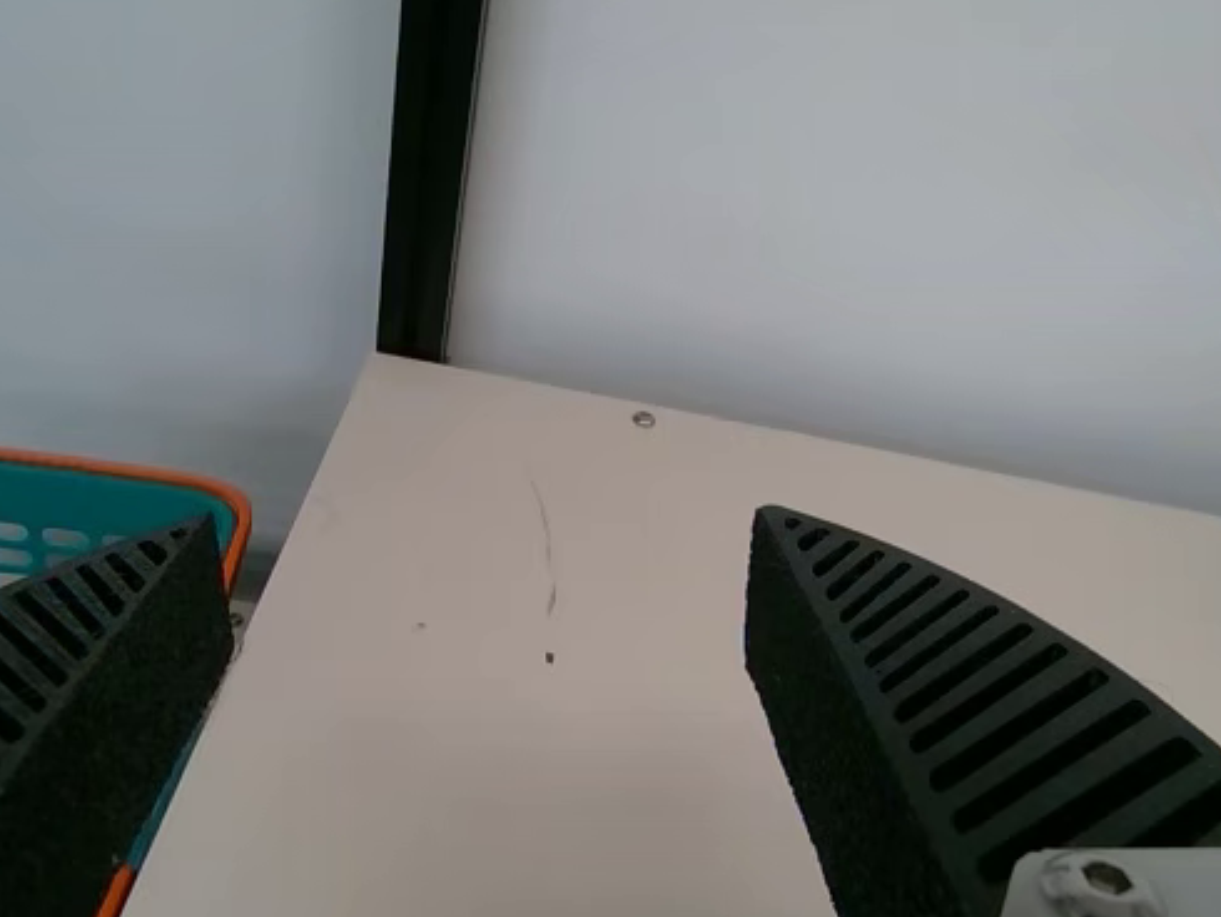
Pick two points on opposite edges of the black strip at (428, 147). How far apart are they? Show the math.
Actual size ~ 4.0 cm
Edges: (392, 144), (466, 152)
Apparent size = sqrt((466 - 392)**2 + (152 - 144)**2) = 74 px
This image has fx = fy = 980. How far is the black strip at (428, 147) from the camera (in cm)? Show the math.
Distance from the camera = focal length * actual size / apparent size = 980 * 4.0 / 74 = 53.0 cm
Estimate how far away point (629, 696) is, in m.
0.420
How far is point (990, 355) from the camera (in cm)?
62.2
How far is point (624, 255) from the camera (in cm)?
59.5
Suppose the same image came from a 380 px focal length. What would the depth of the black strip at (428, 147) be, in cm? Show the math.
Distance from the camera = focal length * actual size / apparent size = 380 * 4.0 / 74 = 20.5 cm
